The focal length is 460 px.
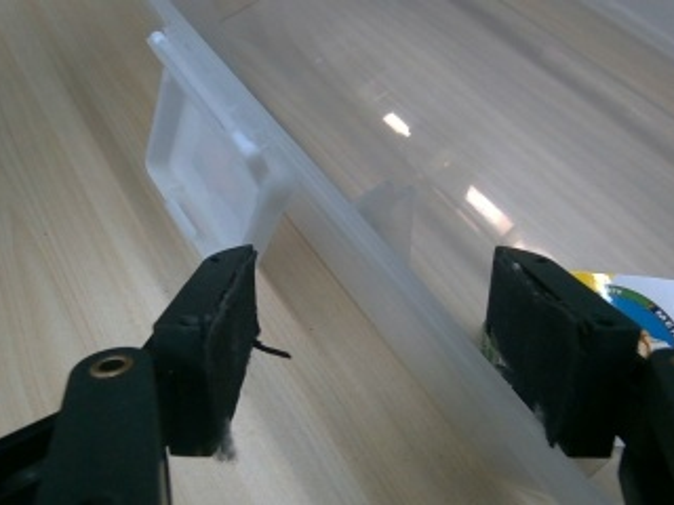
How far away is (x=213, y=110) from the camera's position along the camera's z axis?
127mm

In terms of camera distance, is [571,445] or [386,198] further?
[386,198]

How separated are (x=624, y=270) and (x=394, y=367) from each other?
106mm

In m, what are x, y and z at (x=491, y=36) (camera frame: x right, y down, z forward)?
(0.087, -0.122, 0.257)

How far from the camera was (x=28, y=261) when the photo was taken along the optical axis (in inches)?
9.13

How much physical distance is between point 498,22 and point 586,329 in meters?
0.245

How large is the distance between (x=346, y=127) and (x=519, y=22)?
0.119 metres

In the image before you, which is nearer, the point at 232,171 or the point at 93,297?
the point at 232,171

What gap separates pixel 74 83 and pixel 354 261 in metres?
0.217

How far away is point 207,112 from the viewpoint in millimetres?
130

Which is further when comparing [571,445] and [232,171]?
[232,171]

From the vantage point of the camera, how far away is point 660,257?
0.193 meters

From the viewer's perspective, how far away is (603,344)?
68 mm

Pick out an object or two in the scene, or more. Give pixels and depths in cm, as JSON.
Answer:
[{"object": "coloured sticker", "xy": [651, 310], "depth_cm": 12.0}]

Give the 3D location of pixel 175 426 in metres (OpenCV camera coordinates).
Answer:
(-0.026, 0.028, 0.073)

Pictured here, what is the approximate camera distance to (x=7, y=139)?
0.270 metres

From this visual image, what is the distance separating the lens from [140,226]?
23.3cm

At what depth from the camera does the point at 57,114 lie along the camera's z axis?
0.897ft
